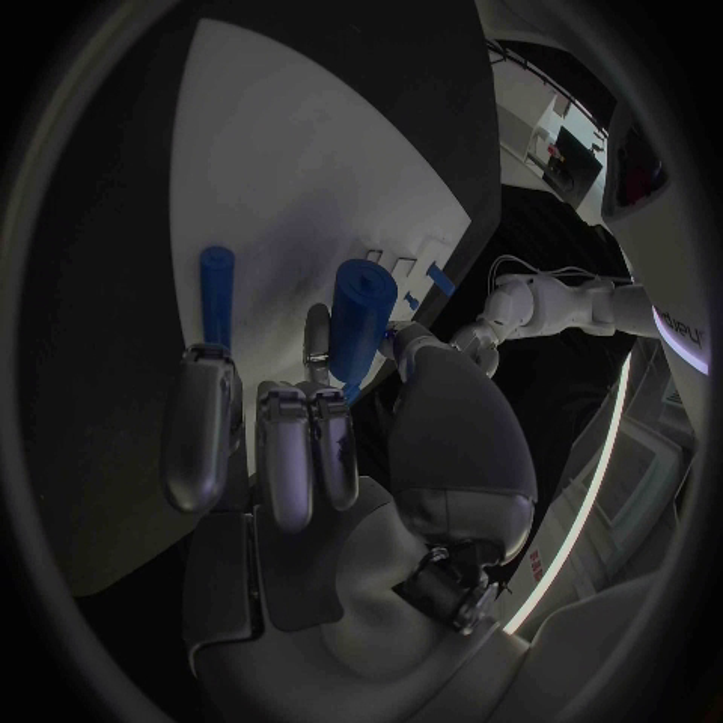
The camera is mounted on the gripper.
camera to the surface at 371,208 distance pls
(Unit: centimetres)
Somewhere near 12.4 centimetres.
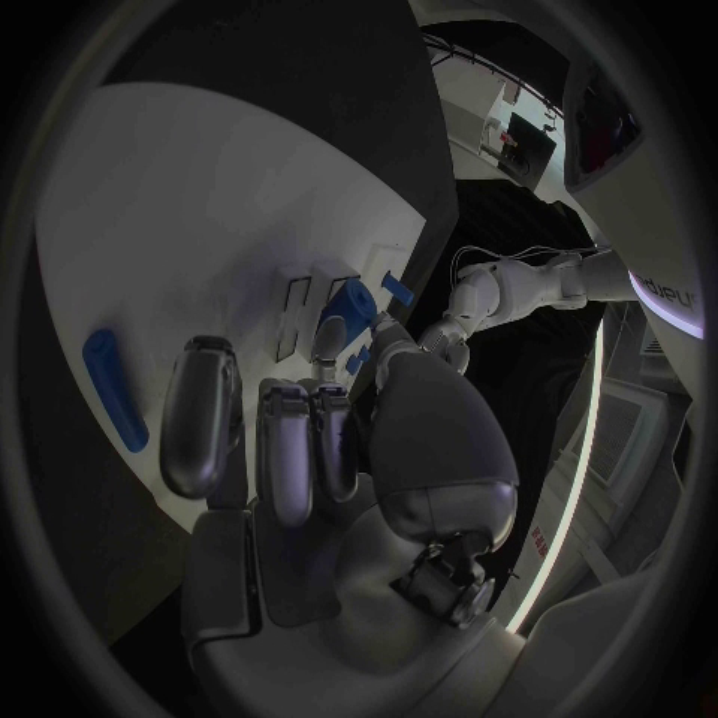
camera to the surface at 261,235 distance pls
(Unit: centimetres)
Somewhere near 9.1 centimetres.
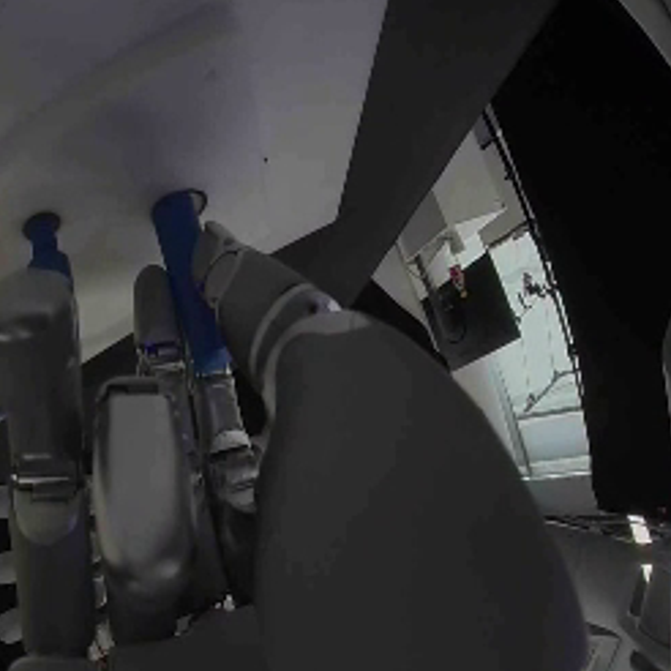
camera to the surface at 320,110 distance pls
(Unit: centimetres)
Somewhere near 13.7 centimetres.
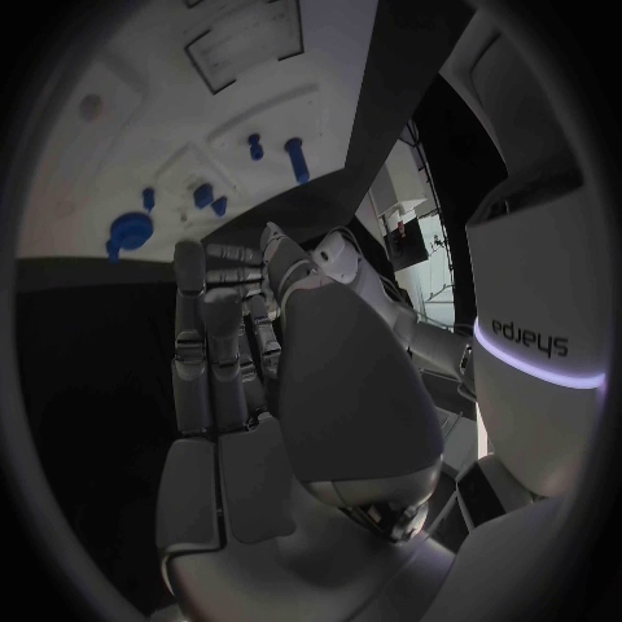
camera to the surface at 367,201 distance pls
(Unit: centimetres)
Somewhere near 141.5 centimetres.
